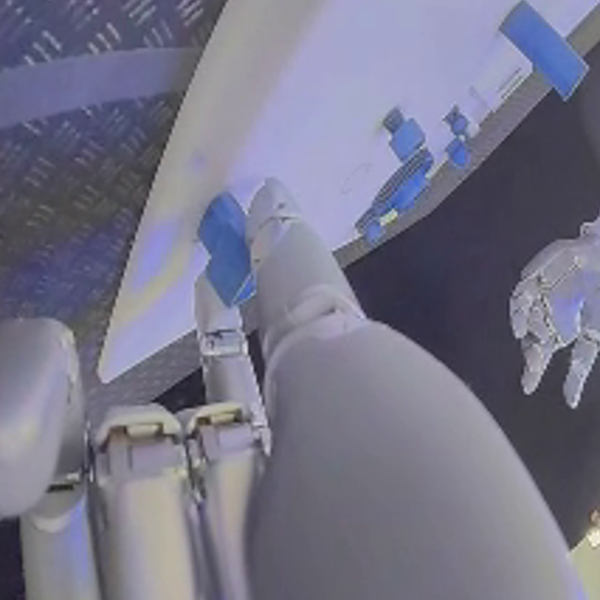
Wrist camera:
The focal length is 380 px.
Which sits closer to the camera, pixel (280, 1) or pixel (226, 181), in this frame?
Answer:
pixel (280, 1)
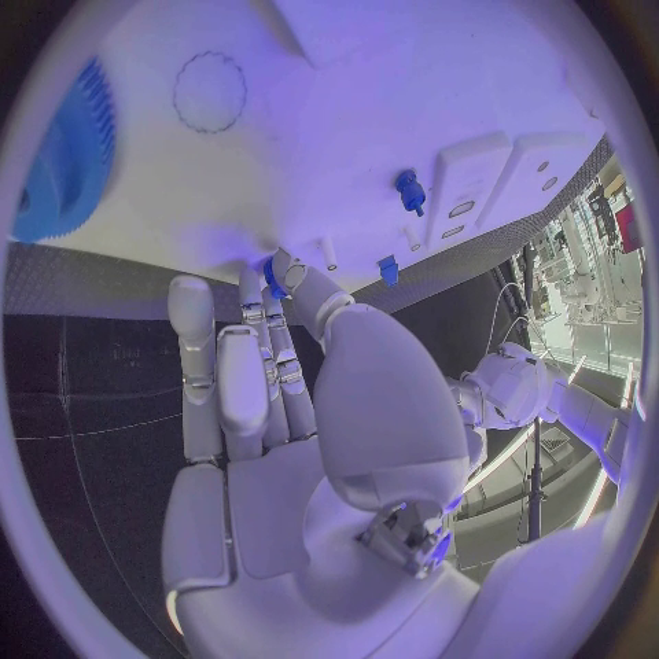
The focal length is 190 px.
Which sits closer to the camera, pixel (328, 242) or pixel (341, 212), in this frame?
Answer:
pixel (341, 212)
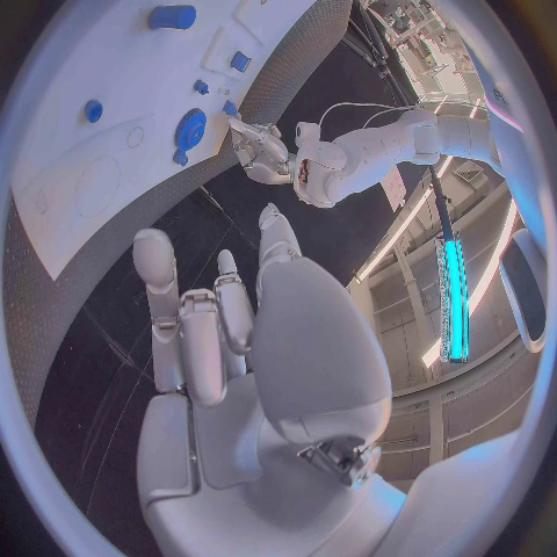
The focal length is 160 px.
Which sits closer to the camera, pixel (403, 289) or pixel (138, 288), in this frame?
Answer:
pixel (138, 288)
